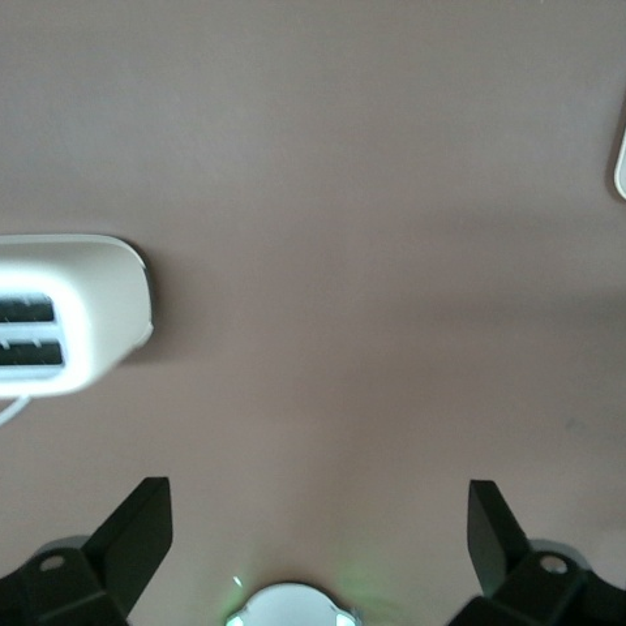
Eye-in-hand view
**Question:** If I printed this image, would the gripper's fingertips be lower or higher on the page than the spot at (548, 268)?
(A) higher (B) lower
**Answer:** (B)

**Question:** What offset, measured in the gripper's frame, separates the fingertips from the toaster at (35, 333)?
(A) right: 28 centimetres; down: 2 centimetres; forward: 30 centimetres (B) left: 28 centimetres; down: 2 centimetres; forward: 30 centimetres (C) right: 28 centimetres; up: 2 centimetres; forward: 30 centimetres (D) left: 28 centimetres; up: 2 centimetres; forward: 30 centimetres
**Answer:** (D)

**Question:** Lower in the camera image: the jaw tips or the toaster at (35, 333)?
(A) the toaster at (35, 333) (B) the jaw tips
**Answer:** (B)

